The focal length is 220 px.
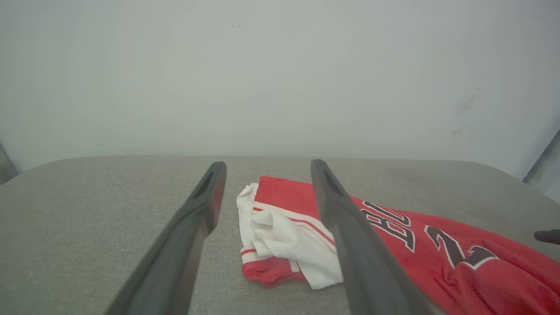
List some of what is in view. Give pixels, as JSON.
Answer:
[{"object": "garment", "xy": [393, 245]}]

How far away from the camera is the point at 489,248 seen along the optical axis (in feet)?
0.741

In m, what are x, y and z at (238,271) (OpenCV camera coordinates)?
(-0.044, 0.131, 0.227)

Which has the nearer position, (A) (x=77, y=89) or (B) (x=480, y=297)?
(B) (x=480, y=297)

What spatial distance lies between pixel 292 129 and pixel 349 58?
24.6cm

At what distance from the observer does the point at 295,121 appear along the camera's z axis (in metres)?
0.630

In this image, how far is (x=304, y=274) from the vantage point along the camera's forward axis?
210mm

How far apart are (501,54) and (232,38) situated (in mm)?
807

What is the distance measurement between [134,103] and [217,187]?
597 mm

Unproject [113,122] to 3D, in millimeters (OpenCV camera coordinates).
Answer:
(-448, -76, 563)

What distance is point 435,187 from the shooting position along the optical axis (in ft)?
1.347

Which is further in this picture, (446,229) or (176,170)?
(176,170)

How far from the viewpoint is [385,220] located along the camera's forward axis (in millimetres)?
267

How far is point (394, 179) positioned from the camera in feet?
1.395

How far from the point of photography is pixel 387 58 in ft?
1.907

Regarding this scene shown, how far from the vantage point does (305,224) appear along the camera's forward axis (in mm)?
254

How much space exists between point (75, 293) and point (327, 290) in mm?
250

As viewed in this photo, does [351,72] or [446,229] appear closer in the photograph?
[446,229]
